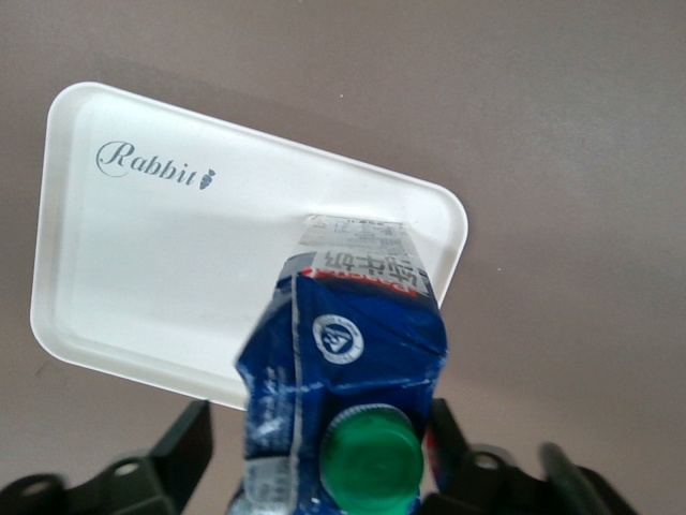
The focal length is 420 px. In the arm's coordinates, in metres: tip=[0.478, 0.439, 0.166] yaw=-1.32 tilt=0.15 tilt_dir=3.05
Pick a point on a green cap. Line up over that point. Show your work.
Green cap: pixel (372, 460)
Going straight down, the gripper lands at: (318, 410)
Offset right in the picture ≈ 0.020 m
Offset up in the picture ≈ 0.012 m (as if seen from straight overhead; perspective puts the point's pixel below the landing spot)
Picture right, in the arm's axes = (cos(yaw), sin(yaw)) = (cos(-1.32), sin(-1.32)) = (0.248, -0.969)
Picture up, in the arm's axes = (-sin(yaw), cos(yaw)) = (0.969, 0.248)
Move = offset right * picture right + offset up * picture up = 0.020 * (0.248, -0.969) + 0.012 * (0.969, 0.248) = (0.017, -0.016) m
Target = tip + move = (0.478, 0.439) + (0.017, -0.016) = (0.495, 0.423) m
Length of the move = sqrt(0.017^2 + (-0.016)^2) = 0.023 m
Lined up before moving (within 0.02 m)? 0.023 >= 0.02, so no
